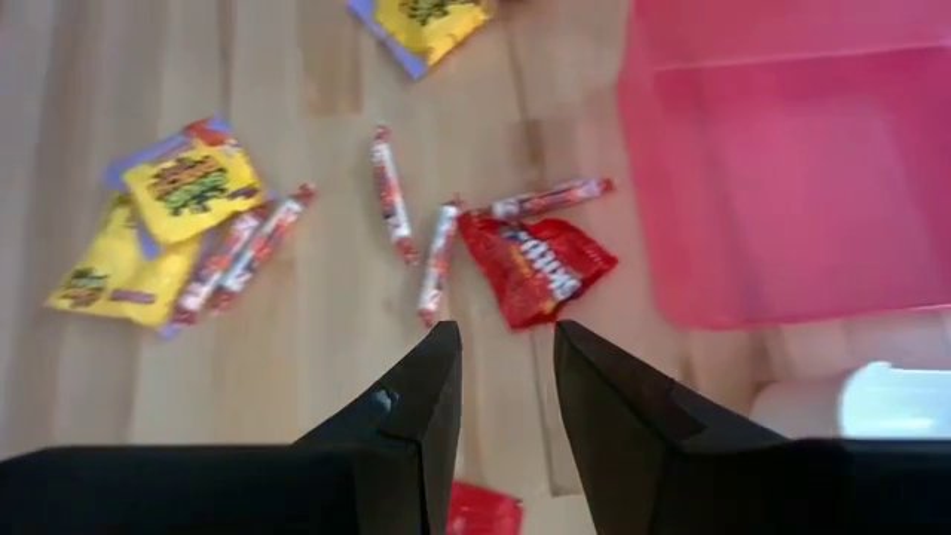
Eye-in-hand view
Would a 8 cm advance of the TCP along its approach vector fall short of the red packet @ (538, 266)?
Yes.
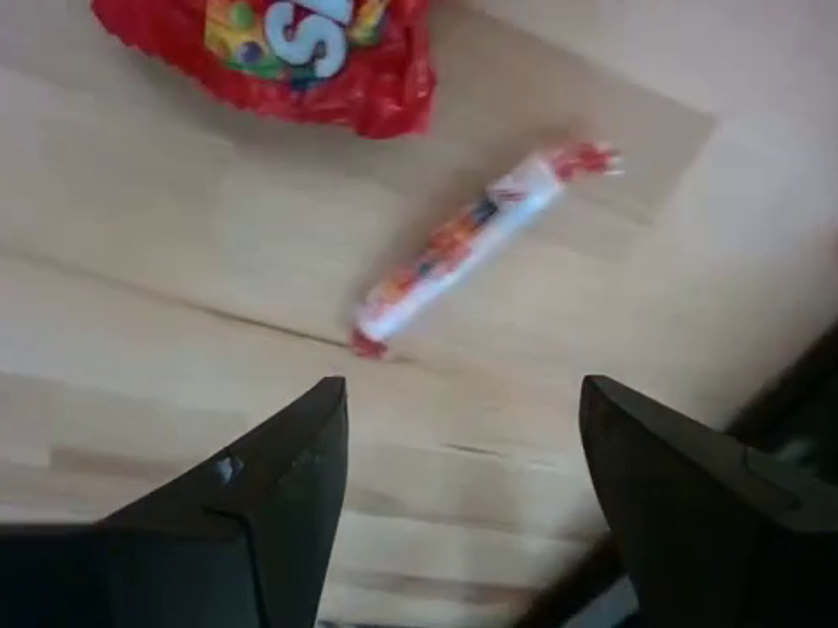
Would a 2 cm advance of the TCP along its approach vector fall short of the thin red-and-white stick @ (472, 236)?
Yes.
